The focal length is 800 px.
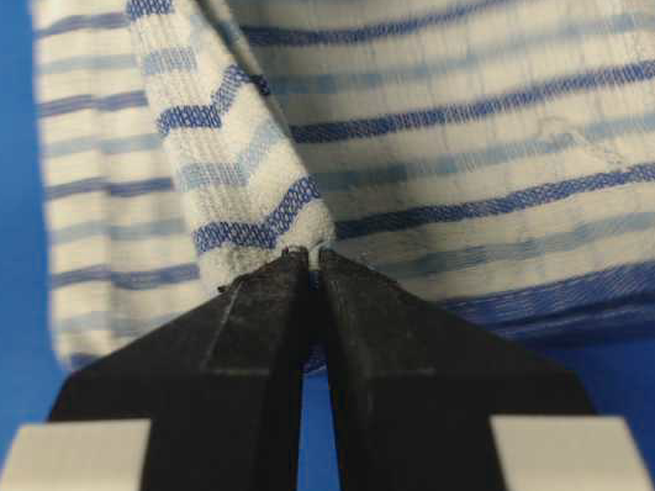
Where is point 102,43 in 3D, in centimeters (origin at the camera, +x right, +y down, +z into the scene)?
(-6.6, -5.9, 23.4)

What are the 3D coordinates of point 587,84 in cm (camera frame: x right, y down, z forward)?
(6.7, -4.1, 20.8)

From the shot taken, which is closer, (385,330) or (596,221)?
(385,330)

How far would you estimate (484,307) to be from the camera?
200 millimetres

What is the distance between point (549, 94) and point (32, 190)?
0.486ft

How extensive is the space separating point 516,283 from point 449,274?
16mm

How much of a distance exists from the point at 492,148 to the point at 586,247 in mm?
35

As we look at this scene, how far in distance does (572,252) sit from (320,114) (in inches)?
2.92

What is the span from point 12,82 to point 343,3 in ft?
0.342

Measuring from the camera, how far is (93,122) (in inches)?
9.02

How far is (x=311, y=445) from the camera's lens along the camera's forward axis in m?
0.210

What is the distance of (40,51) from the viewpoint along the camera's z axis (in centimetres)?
23.4

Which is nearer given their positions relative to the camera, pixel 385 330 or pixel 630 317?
pixel 385 330

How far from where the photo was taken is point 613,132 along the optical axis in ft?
0.676

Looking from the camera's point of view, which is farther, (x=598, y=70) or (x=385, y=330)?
(x=598, y=70)

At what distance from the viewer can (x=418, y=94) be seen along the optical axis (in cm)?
21.7

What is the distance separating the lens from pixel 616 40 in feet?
0.682

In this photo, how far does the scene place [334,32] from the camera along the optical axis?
22.1 cm

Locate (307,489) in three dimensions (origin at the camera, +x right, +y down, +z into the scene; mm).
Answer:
(-5, 63, 208)

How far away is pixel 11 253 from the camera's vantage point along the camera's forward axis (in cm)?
23.1

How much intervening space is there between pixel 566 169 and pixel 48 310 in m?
0.146
